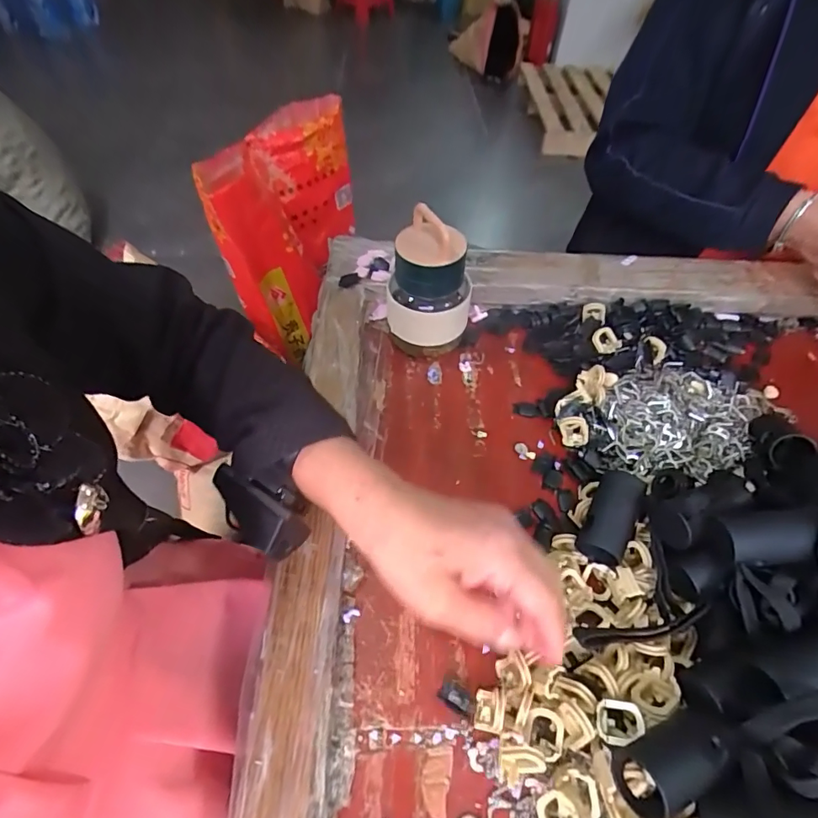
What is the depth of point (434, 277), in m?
0.397
